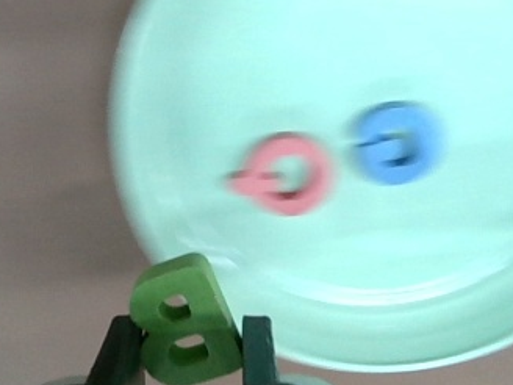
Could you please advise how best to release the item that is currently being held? Lower it gently until it is just above a clear, stable spot, then open the fingers slowly.
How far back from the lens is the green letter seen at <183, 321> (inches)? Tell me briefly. Looks like 5.8 inches.
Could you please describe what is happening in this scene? A gripper with dark fingers is holding a green letter B near the edge of a pale mint plate. A pink letter and a blue letter, both slightly blurred and shaped like a Q or similar, lie on the plate. The plate rests on a plain brownish-grey surface.
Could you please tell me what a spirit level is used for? It is used to check whether a surface is perfectly horizontal or vertical.
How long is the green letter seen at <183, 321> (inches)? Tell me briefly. Around 1.2 inches long.
